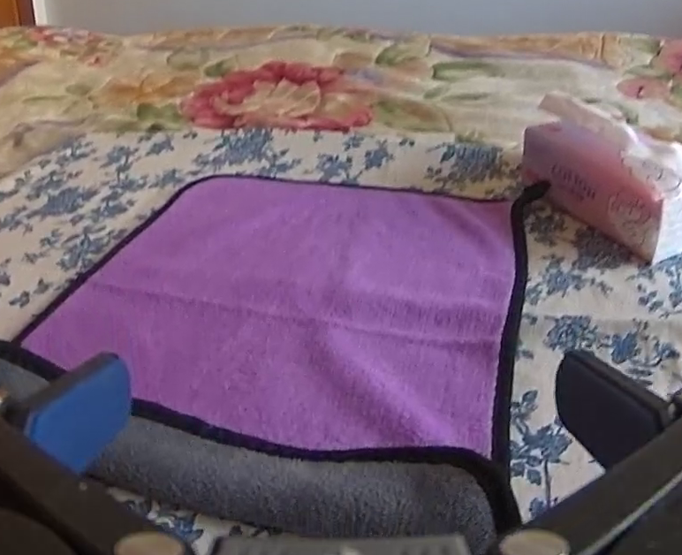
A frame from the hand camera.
depth of the grey strip at [307, 482]:
10.7 inches.
pixel [217, 180] depth from viewpoint:
22.4 inches.
nearer to lens (pixel [535, 424] / pixel [92, 292]):
Pixel [535, 424].
